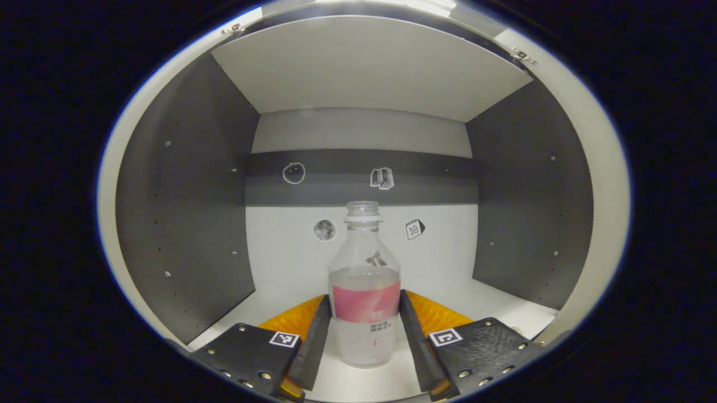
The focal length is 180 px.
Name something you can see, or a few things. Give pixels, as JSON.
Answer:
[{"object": "bottle", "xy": [365, 291]}, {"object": "cabinet", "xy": [185, 224]}]

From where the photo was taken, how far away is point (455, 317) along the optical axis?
0.237 feet
